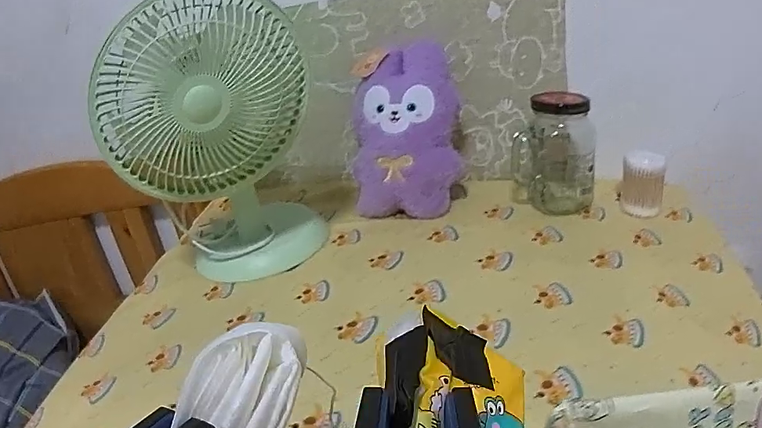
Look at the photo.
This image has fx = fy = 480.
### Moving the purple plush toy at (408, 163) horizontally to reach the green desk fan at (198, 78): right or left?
left

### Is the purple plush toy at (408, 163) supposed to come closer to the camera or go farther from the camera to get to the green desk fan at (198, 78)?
closer

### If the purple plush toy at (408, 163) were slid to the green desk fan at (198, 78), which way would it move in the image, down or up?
up

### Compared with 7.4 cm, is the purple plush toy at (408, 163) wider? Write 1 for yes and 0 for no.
1

